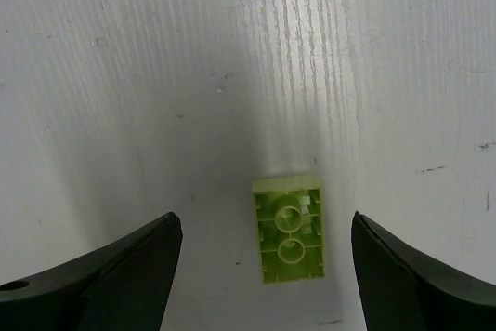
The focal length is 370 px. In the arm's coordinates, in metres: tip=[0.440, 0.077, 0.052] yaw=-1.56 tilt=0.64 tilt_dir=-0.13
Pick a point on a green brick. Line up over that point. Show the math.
Green brick: at (290, 210)
Going straight down, the gripper lands at: (263, 208)
Gap right in the image ≈ 0.013 m
Gap up in the image ≈ -0.001 m
Image right, in the arm's axes = (cos(yaw), sin(yaw)) = (cos(-1.56), sin(-1.56)) = (0.011, -1.000)
Image up, in the arm's axes = (-sin(yaw), cos(yaw)) = (1.000, 0.011)
Move = gap right × image right + gap up × image up = 0.013 × (0.011, -1.000) + (-0.001) × (1.000, 0.011) = (-0.001, -0.013) m
Goal = tip + move = (0.440, 0.077) + (-0.001, -0.013) = (0.439, 0.064) m
Distance to move = √((-0.001)² + (-0.013)²) = 0.013 m
Lined up to begin with (within 0.02 m)? 0.013 < 0.02, so yes
